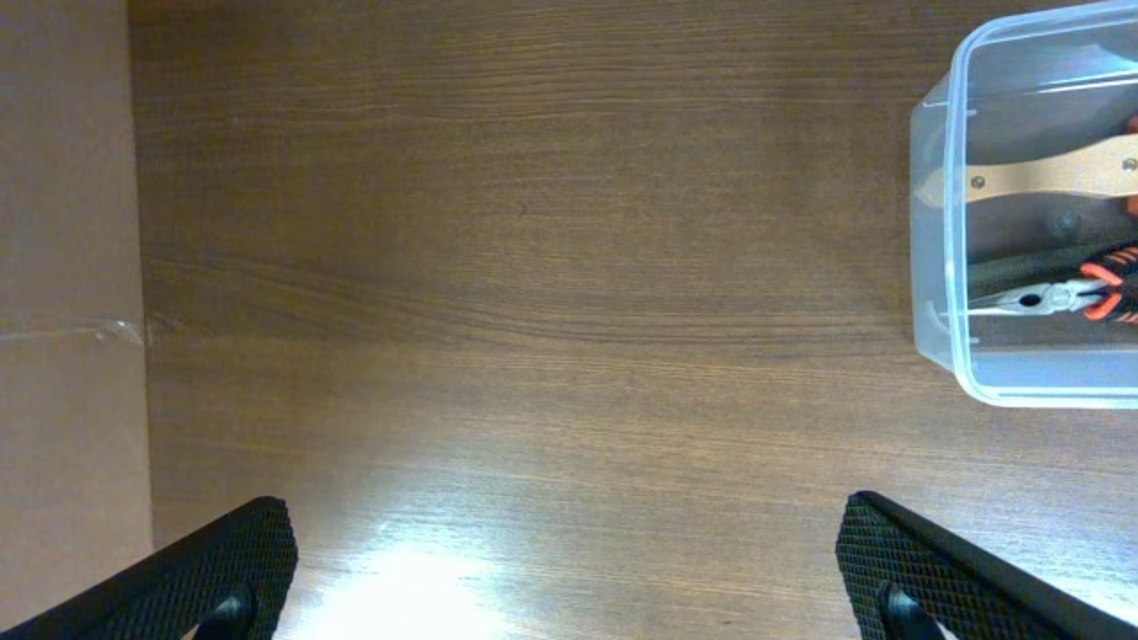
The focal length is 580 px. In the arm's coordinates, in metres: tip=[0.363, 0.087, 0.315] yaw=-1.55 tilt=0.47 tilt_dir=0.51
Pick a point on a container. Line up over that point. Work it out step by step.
Container: at (1033, 96)
Spot straight below the gripper: (677, 349)
Offset right in the image ≈ 0.214 m
Offset up in the image ≈ 0.162 m
Image right, in the arm's axes = (cos(yaw), sin(yaw)) = (cos(-1.55), sin(-1.55)) = (0.021, -1.000)
Image up, in the arm's axes = (-sin(yaw), cos(yaw)) = (1.000, 0.021)
Move = offset right * image right + offset up * image up = 0.214 * (0.021, -1.000) + 0.162 * (1.000, 0.021) = (0.166, -0.211) m
New position = tip + move = (0.363, 0.087) + (0.166, -0.211) = (0.529, -0.124) m
Distance to move = sqrt(0.166^2 + (-0.211)^2) = 0.268 m
Lined up already (within 0.02 m)? 0.268 >= 0.02, so no
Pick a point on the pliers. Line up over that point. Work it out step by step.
Pliers: at (1096, 294)
Spot straight below the gripper: (677, 349)
Offset right in the image ≈ 0.246 m
Offset up in the image ≈ 0.041 m
Image right, in the arm's axes = (cos(yaw), sin(yaw)) = (cos(-1.55), sin(-1.55)) = (0.021, -1.000)
Image up, in the arm's axes = (-sin(yaw), cos(yaw)) = (1.000, 0.021)
Move = offset right * image right + offset up * image up = 0.246 * (0.021, -1.000) + 0.041 * (1.000, 0.021) = (0.046, -0.245) m
New position = tip + move = (0.363, 0.087) + (0.046, -0.245) = (0.409, -0.158) m
Distance to move = sqrt(0.046^2 + (-0.245)^2) = 0.249 m
Lined up already (within 0.02 m)? 0.249 >= 0.02, so no
